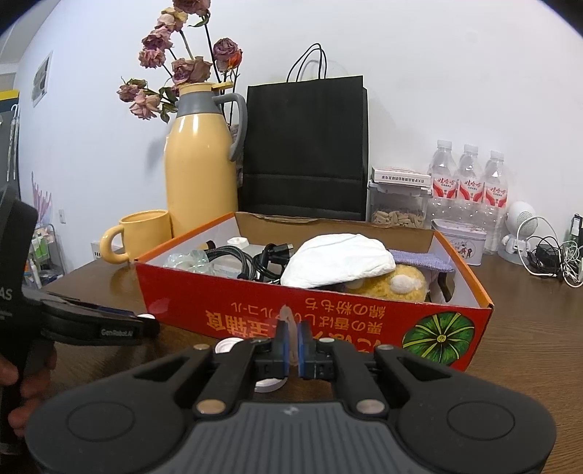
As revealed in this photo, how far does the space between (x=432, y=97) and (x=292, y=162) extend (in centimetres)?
34.7

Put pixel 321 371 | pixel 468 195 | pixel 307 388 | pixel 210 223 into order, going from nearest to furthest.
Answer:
1. pixel 321 371
2. pixel 307 388
3. pixel 210 223
4. pixel 468 195

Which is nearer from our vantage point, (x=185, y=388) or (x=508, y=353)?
(x=185, y=388)

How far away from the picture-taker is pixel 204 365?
0.260ft

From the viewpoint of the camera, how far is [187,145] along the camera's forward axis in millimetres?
407

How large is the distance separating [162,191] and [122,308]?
61.3cm

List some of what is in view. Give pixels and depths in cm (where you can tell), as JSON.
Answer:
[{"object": "thin pale strip", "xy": [288, 317]}, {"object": "yellow plush toy", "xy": [397, 284], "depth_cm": 24.2}, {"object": "small tin", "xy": [461, 241], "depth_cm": 41.2}, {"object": "black paper bag", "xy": [306, 146], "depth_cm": 48.5}, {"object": "white wall", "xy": [419, 73], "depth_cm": 43.2}]

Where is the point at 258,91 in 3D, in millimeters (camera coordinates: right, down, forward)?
(-69, -357, 481)

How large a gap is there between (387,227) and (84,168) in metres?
1.28

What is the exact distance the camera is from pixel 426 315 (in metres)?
0.17

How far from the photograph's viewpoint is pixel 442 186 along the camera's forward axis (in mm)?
465

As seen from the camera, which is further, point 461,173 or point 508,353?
point 461,173

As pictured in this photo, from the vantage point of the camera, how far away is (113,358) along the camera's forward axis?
20.4cm

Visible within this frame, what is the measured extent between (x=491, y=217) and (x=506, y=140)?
0.19 m

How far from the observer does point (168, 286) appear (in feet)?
0.76

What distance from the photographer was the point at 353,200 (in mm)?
482

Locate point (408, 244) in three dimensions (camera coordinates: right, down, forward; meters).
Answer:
(0.172, -0.028, 0.375)

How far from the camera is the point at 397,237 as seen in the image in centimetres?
37.7
